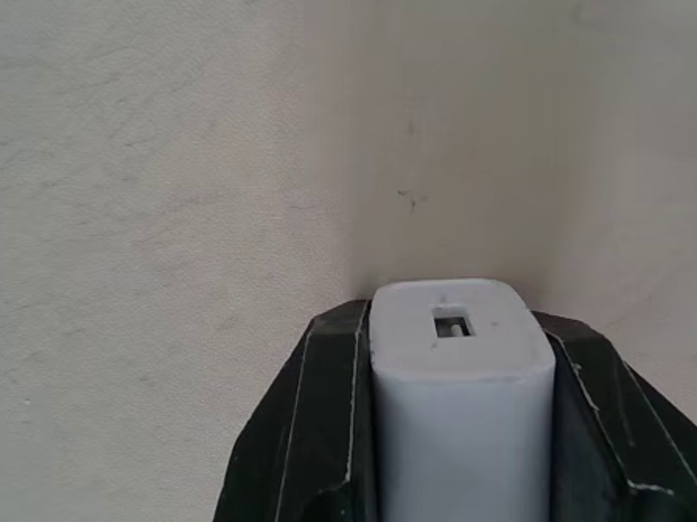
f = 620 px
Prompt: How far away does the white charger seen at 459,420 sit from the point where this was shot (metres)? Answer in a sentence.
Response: From the lens, the white charger seen at 459,420 is about 0.072m away.

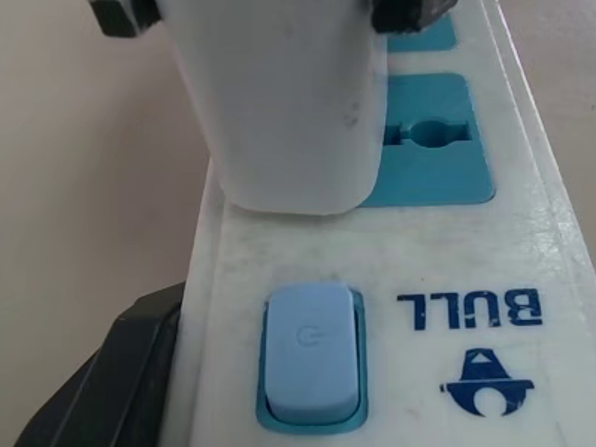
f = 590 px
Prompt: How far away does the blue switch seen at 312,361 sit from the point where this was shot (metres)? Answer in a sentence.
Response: From the lens, the blue switch seen at 312,361 is about 0.069m away.

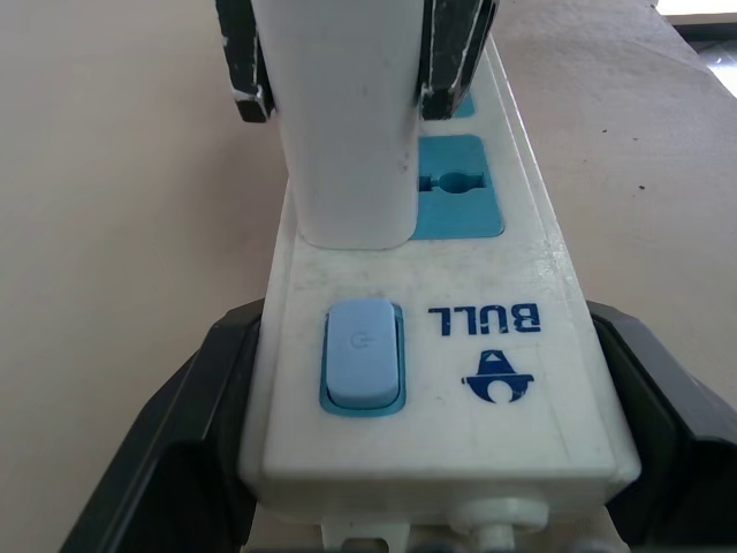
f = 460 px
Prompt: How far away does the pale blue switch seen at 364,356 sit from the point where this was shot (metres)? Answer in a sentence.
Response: From the lens, the pale blue switch seen at 364,356 is about 0.070m away.

